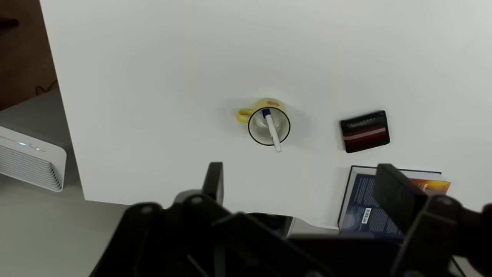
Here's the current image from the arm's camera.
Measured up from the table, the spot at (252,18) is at 0.0 cm.
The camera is 66.7 cm above the table.
